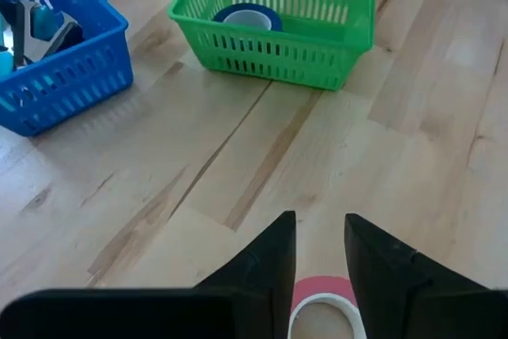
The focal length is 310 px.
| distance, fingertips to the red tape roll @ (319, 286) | 0.07 m |
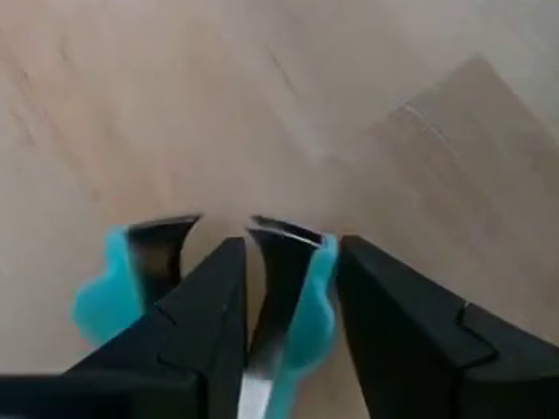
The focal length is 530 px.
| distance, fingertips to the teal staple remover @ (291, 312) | 0.01 m |
